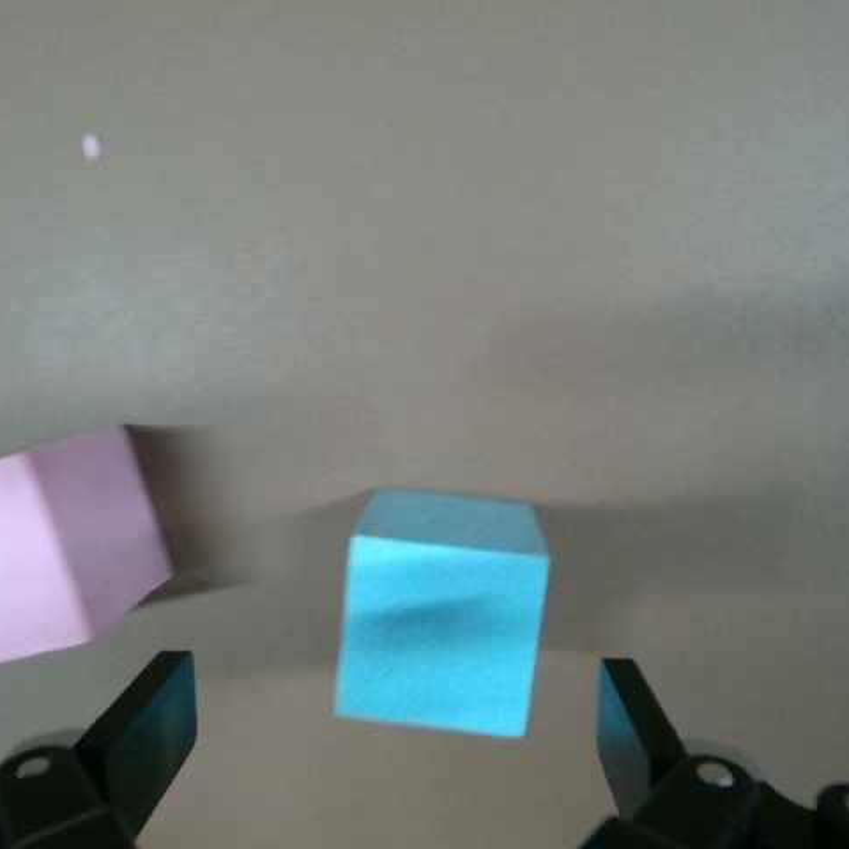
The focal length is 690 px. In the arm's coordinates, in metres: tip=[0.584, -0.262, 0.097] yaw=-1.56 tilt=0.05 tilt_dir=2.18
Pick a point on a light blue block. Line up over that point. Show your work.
Light blue block: at (444, 612)
Going straight down, the gripper lands at: (413, 621)
Offset right in the picture ≈ 0.010 m
Offset up in the picture ≈ 0.003 m
Picture right, in the arm's axes = (cos(yaw), sin(yaw)) = (cos(-1.56), sin(-1.56)) = (0.011, -1.000)
Picture up, in the arm's axes = (-sin(yaw), cos(yaw)) = (1.000, 0.011)
Move = offset right × picture right + offset up × picture up = 0.010 × (0.011, -1.000) + 0.003 × (1.000, 0.011) = (0.003, -0.010) m
New position = tip + move = (0.584, -0.262) + (0.003, -0.010) = (0.587, -0.272) m
Distance to move = √(0.003² + (-0.010)²) = 0.010 m
Lined up before the move (within 0.02 m)? 0.010 < 0.02, so yes
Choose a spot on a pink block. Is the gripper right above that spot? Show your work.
Pink block: at (20, 549)
Going straight down, the gripper lands at: (413, 621)
Offset right in the picture ≈ -0.122 m
Offset up in the picture ≈ 0.022 m
Picture right, in the arm's axes = (cos(yaw), sin(yaw)) = (cos(-1.56), sin(-1.56)) = (0.011, -1.000)
Picture up, in the arm's axes = (-sin(yaw), cos(yaw)) = (1.000, 0.011)
Move = offset right × picture right + offset up × picture up = -0.122 × (0.011, -1.000) + 0.022 × (1.000, 0.011) = (0.021, 0.122) m
New position = tip + move = (0.584, -0.262) + (0.021, 0.122) = (0.605, -0.140) m
Distance to move = √(0.021² + 0.122²) = 0.124 m
Lined up (within 0.02 m)? 0.124 ≥ 0.02, so no
